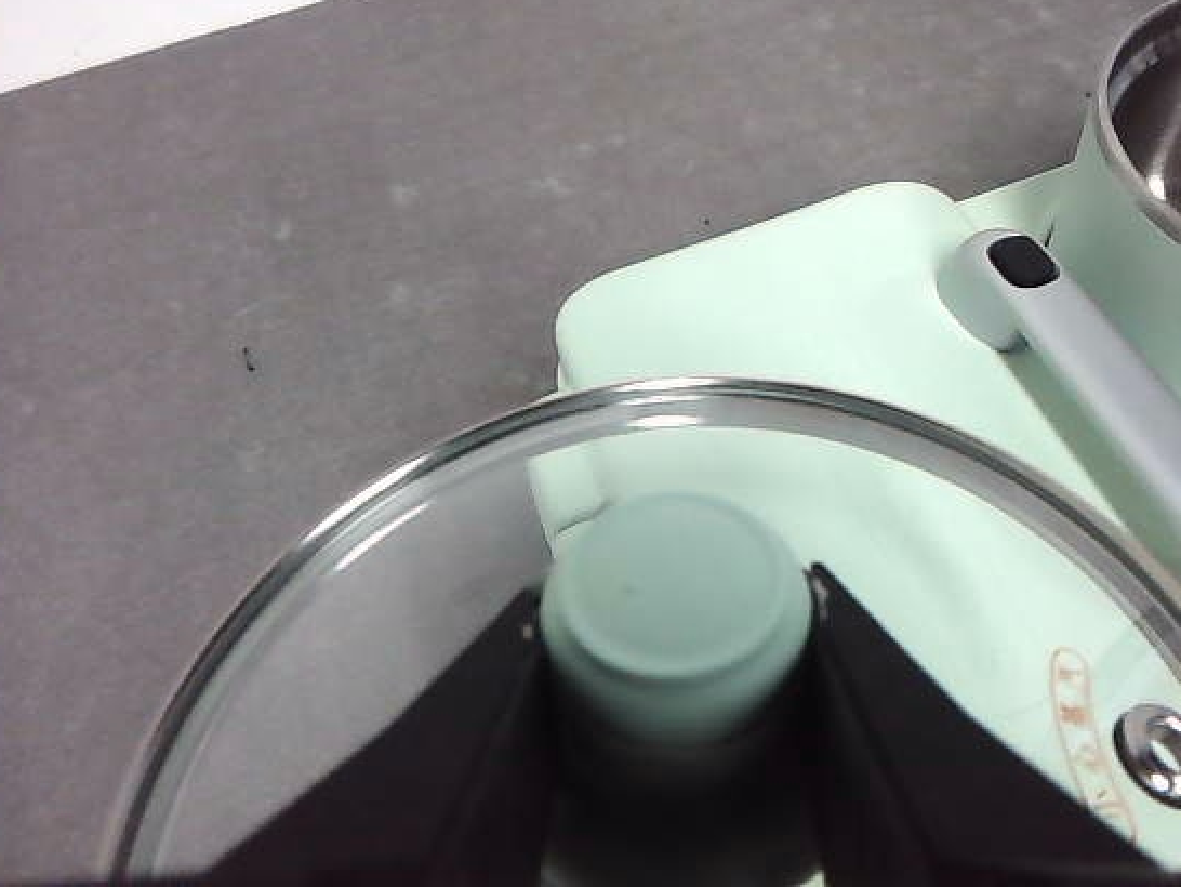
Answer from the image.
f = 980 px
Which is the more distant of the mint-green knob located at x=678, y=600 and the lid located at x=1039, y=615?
the lid
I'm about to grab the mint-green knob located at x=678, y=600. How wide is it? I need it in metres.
about 0.027 metres
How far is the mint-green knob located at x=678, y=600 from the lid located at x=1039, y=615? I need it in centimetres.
about 7.6 centimetres
